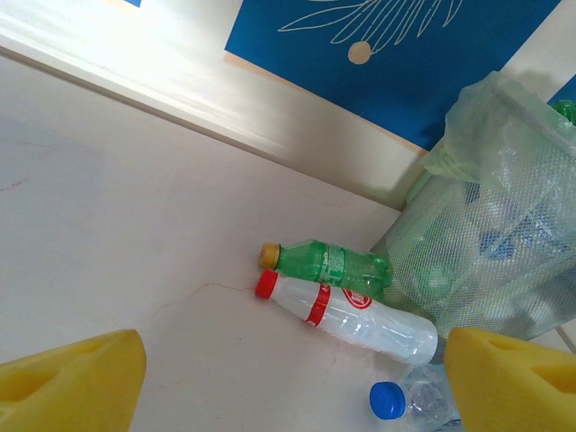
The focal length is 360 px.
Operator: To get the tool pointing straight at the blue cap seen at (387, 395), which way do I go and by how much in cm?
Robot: 9.0 cm to the right, 22.2 cm down
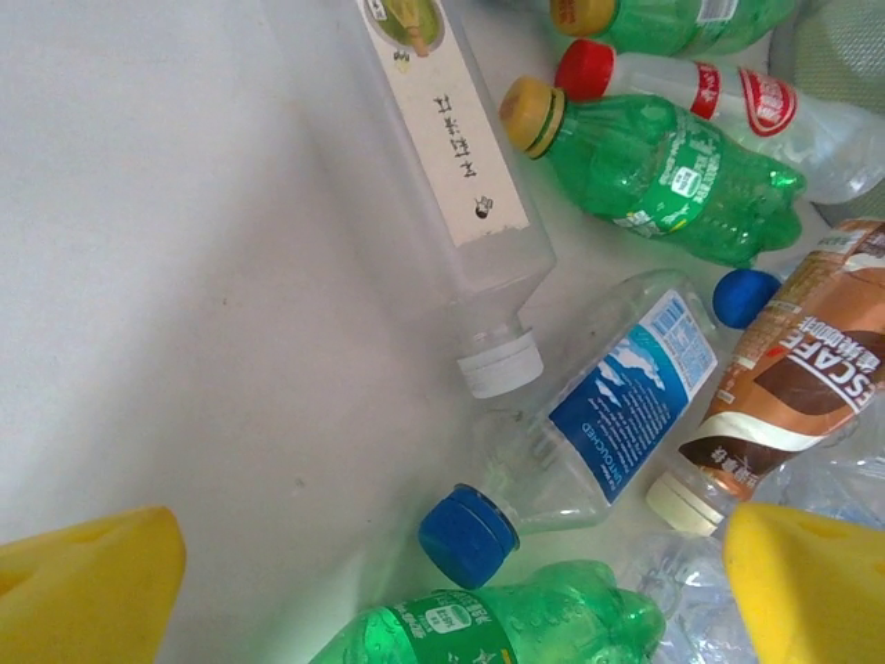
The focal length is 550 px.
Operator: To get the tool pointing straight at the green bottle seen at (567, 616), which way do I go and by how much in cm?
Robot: 4.2 cm to the right, 10.2 cm down
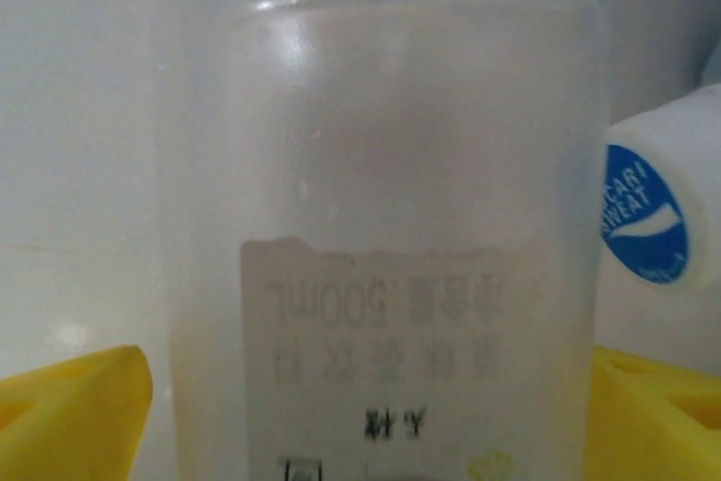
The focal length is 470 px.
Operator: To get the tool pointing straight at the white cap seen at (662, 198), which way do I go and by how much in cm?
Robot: 4.6 cm to the right, 4.2 cm up
